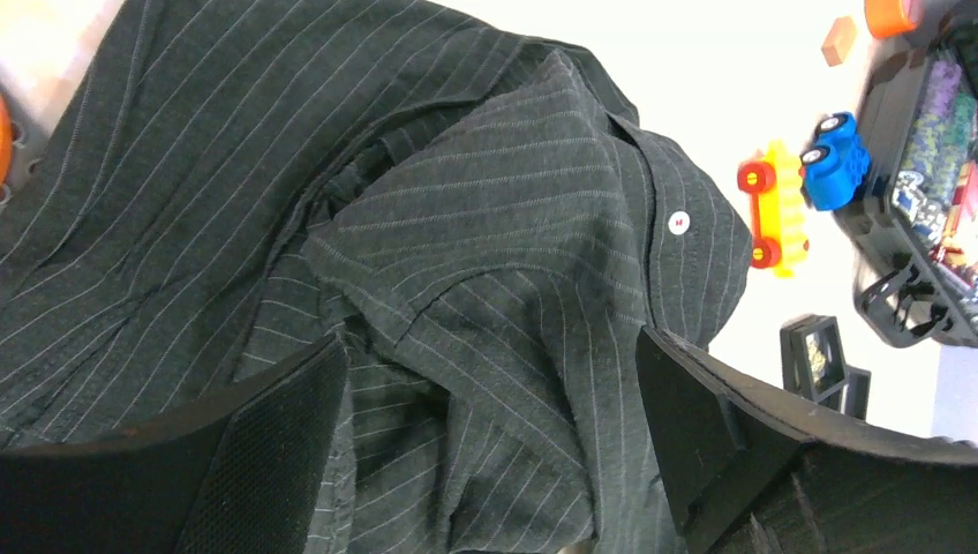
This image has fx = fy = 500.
Question: Is the white button at a distance of less than 10 cm from the tips of the gripper fingers?
[A] No [B] Yes
Answer: [A]

Question: How far is the dark charcoal pinstriped button-up shirt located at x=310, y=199 from the end of the gripper fingers?
[A] 13.0 cm [B] 36.7 cm [C] 61.6 cm [D] 21.8 cm
Answer: [A]

